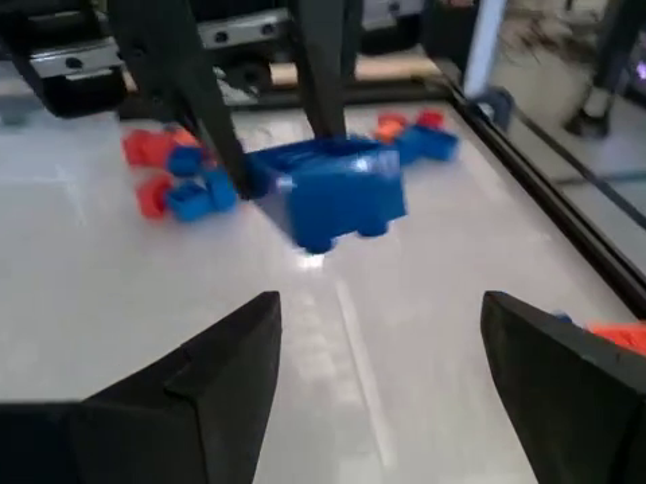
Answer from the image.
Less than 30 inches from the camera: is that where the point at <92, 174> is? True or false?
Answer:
True
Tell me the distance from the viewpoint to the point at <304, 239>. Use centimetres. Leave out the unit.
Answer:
11.2
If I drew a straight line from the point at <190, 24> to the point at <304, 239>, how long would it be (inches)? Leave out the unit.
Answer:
4.0
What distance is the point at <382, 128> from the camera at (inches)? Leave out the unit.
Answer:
20.2
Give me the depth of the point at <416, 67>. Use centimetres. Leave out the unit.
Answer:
71.0
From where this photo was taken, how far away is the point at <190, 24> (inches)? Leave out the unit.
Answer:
6.3
